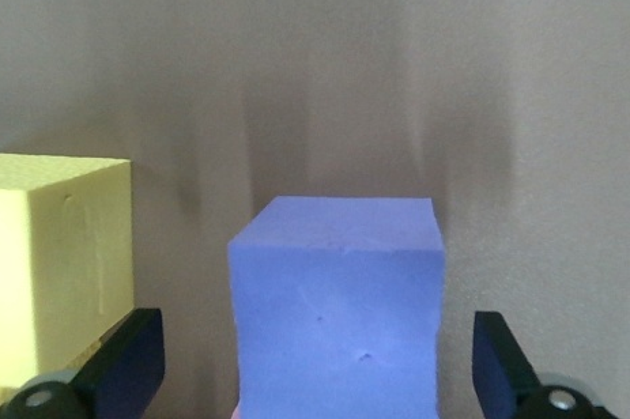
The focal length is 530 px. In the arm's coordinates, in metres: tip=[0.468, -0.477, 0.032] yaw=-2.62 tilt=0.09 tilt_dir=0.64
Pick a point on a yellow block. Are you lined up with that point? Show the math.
Yellow block: at (18, 265)
Going straight down, the gripper lands at: (318, 341)
Gap right in the image ≈ -0.085 m
Gap up in the image ≈ 0.028 m
Image right, in the arm's axes = (cos(yaw), sin(yaw)) = (cos(-2.62), sin(-2.62)) = (-0.867, -0.498)
Image up, in the arm's axes = (-sin(yaw), cos(yaw)) = (0.498, -0.867)
Move = gap right × image right + gap up × image up = -0.085 × (-0.867, -0.498) + 0.028 × (0.498, -0.867) = (0.088, 0.018) m
Target = tip + move = (0.468, -0.477) + (0.088, 0.018) = (0.556, -0.459) m
Length of the move = √(0.088² + 0.018²) = 0.090 m
Lined up (within 0.02 m)? 0.090 ≥ 0.02, so no
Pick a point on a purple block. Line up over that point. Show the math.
Purple block: at (336, 320)
Going straight down, the gripper lands at: (318, 341)
Gap right in the image ≈ 0.009 m
Gap up in the image ≈ 0.017 m
Image right, in the arm's axes = (cos(yaw), sin(yaw)) = (cos(-2.62), sin(-2.62)) = (-0.867, -0.498)
Image up, in the arm's axes = (-sin(yaw), cos(yaw)) = (0.498, -0.867)
Move = gap right × image right + gap up × image up = 0.009 × (-0.867, -0.498) + 0.017 × (0.498, -0.867) = (0.001, -0.019) m
Target = tip + move = (0.468, -0.477) + (0.001, -0.019) = (0.469, -0.496) m
Length of the move = √(0.001² + (-0.019)²) = 0.019 m
Lined up before moving (within 0.02 m)? 0.019 < 0.02, so yes
